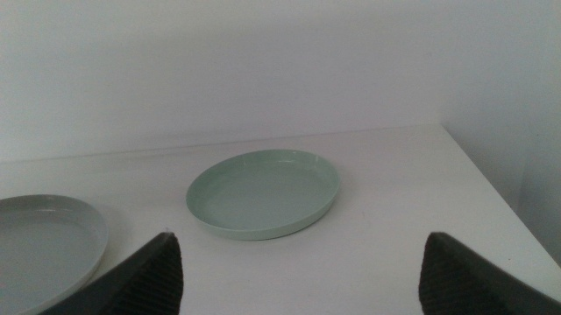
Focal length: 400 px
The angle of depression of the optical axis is 26 deg.
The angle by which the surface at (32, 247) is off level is 1 deg.
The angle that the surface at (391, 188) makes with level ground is 0 deg.
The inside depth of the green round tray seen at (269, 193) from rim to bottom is 1.6 cm.
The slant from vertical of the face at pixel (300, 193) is 89 deg.
